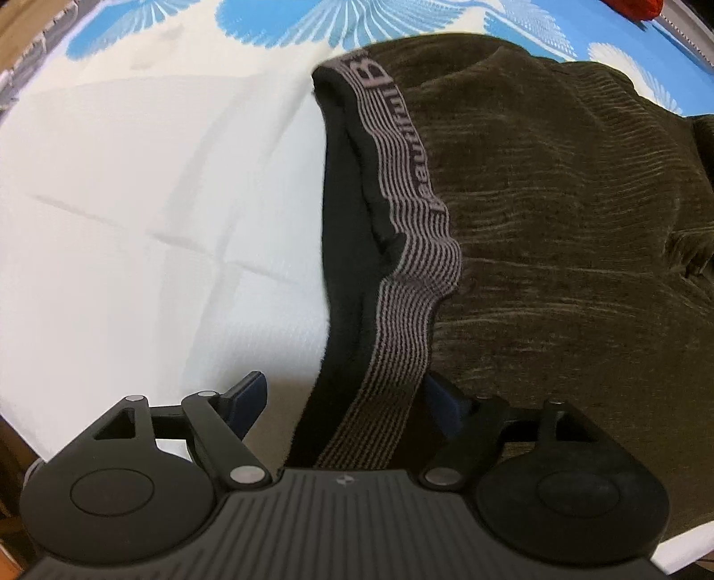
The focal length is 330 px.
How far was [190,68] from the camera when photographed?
0.218 meters

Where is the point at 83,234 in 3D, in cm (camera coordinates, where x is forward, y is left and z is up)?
(18.6, 20.1, 4.8)

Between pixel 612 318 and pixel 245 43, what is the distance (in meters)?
0.362

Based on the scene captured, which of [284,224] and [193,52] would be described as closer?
[284,224]

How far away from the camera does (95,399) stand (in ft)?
0.535

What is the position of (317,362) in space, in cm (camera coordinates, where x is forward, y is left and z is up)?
(17.0, 1.8, -3.3)

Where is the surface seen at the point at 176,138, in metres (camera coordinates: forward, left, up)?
(0.201, 0.130, 0.119)

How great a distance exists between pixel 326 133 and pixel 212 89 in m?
0.114

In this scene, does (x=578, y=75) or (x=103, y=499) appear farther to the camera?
(x=578, y=75)

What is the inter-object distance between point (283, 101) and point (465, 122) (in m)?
0.129

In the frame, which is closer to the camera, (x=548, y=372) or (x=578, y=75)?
(x=548, y=372)

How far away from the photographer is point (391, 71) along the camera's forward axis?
19.2 cm

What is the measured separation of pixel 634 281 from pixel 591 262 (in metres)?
0.040

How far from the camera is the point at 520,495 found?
0.050 meters

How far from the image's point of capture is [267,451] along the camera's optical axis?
0.526ft

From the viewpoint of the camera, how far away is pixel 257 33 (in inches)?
8.96

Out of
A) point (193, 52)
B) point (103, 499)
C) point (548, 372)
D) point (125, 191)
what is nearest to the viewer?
point (103, 499)

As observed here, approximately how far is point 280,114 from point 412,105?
91 millimetres

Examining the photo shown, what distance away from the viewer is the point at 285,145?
199mm

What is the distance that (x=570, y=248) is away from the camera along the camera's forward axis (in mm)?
173

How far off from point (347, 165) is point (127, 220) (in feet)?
0.506

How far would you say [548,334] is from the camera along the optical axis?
0.542 feet

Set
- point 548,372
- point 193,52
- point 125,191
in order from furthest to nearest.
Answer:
point 193,52
point 125,191
point 548,372
